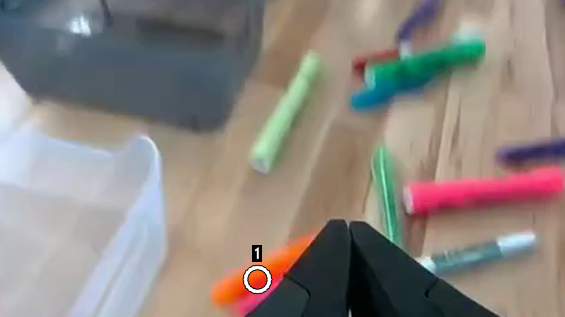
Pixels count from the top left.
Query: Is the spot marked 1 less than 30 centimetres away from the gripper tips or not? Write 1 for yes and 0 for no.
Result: 1
